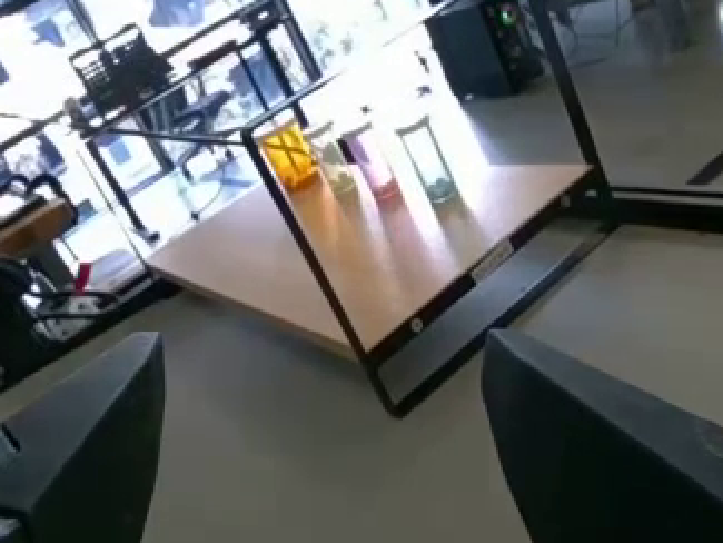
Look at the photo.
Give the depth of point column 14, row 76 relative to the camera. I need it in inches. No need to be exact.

119

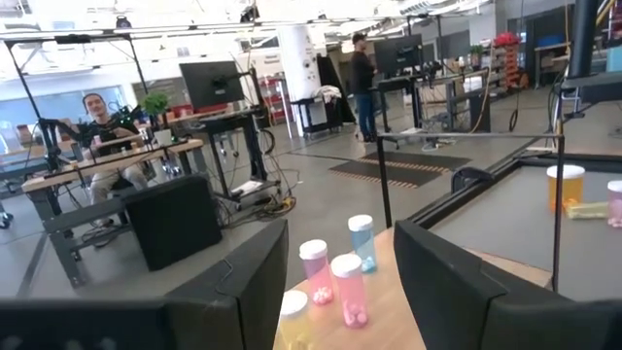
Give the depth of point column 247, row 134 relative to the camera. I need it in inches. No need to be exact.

114

